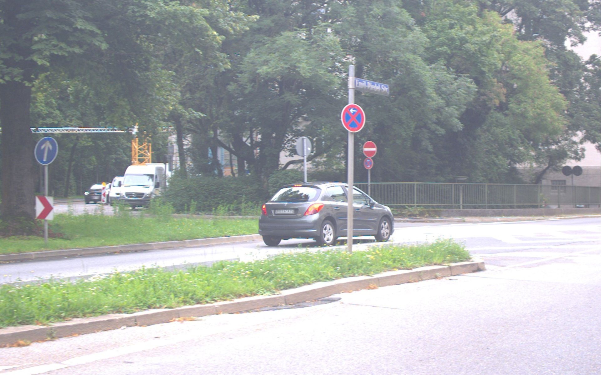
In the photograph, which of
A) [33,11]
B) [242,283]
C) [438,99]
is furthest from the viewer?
[438,99]

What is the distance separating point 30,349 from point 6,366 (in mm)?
651

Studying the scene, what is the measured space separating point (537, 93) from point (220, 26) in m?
24.8

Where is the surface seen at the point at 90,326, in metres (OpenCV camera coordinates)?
(-1.92, 1.31, 9.90)

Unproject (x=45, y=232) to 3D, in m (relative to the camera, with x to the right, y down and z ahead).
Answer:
(-6.03, 1.14, 25.58)

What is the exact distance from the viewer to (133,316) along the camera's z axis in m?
10.6

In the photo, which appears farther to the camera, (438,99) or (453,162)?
(453,162)

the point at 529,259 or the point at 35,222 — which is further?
the point at 35,222

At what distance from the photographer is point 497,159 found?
175 ft

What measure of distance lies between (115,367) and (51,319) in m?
1.60

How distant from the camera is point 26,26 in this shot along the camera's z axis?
2509 centimetres

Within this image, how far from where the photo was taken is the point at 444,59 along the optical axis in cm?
4323

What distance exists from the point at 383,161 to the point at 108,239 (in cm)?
2241

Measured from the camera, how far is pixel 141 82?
85.7 feet

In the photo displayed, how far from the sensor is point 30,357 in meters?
8.83

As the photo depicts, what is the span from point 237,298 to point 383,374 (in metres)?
3.90

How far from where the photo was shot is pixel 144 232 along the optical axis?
26.4 metres

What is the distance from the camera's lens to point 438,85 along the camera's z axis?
38651 millimetres

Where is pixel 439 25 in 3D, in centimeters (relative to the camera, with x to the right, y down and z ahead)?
(597, -666, 4545)

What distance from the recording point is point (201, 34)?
80.2 feet

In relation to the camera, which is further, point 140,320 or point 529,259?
point 529,259

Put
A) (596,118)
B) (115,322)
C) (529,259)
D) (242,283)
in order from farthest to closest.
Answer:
(596,118), (529,259), (242,283), (115,322)

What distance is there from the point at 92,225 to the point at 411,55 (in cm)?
1397
